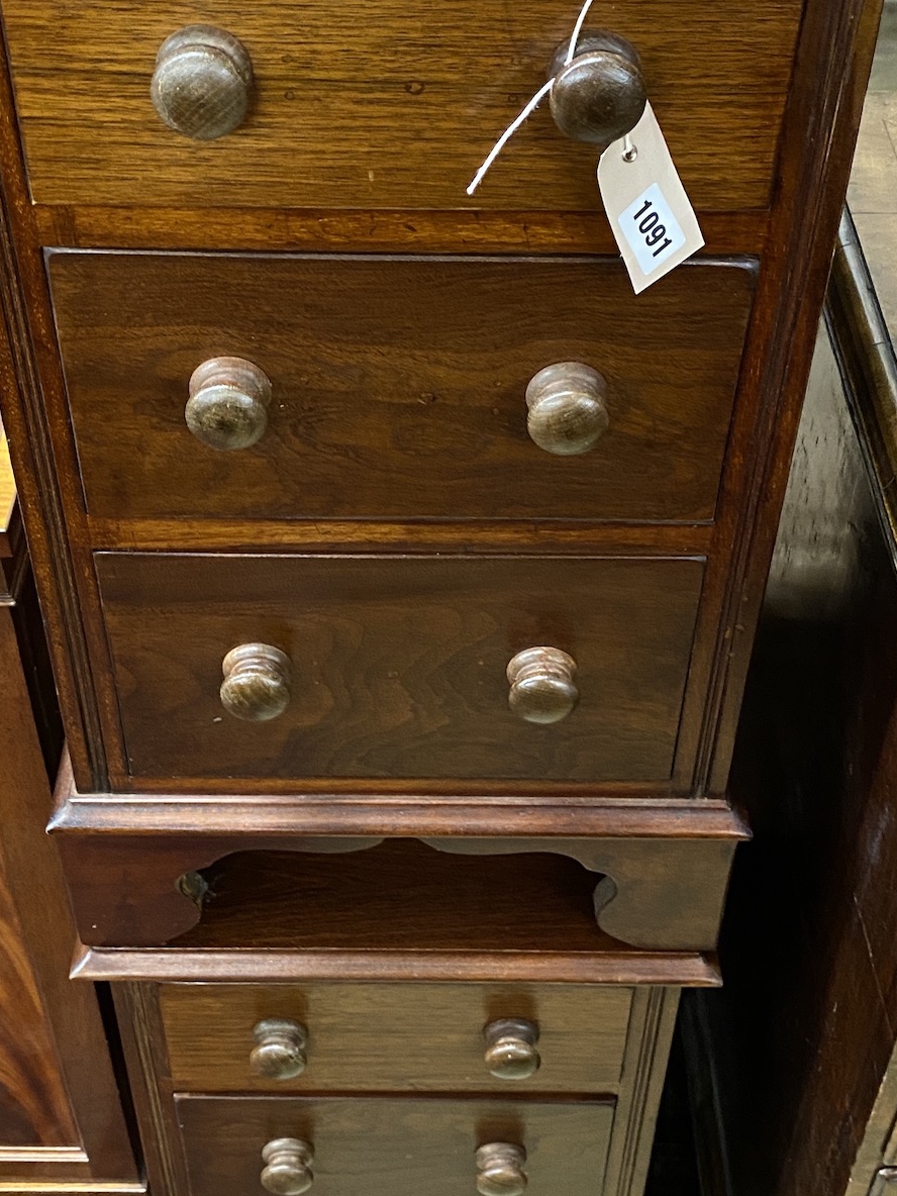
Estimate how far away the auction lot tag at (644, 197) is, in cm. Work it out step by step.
Edges: (650, 102), (637, 293)
Actual span ≈ 7.5 cm
Span in the image = √((650 - 637)² + (293 - 102)²) = 191 px
Focal length ≈ 1620 px
Depth = focal length × actual span / span in the image = 1620 × 7.5 / 191 = 63.6 cm
